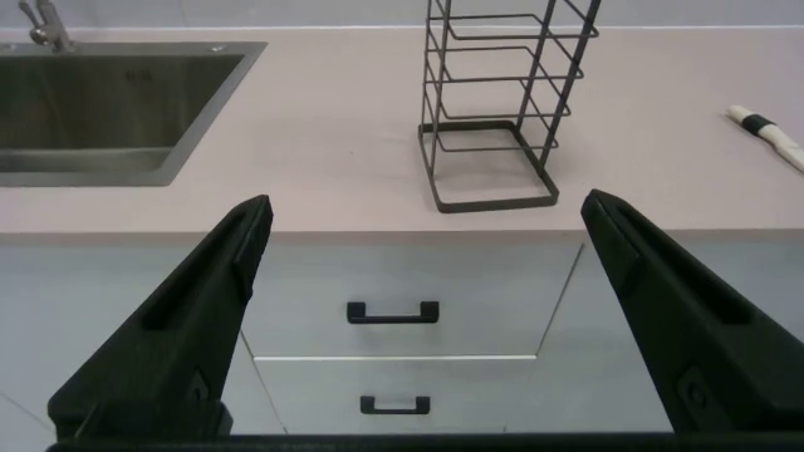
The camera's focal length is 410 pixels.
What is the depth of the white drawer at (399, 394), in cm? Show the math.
True size ~ 36.4 cm
Edges: (272, 396), (522, 394)
Size in the image = sqrt((522 - 272)**2 + (396 - 394)**2) = 250 px
Distance = focal length * true size / size in the image = 410 * 36.4 / 250 = 59.7 cm
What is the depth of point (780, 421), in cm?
6.4
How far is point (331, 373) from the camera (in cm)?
54.9
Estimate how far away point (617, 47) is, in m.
0.746
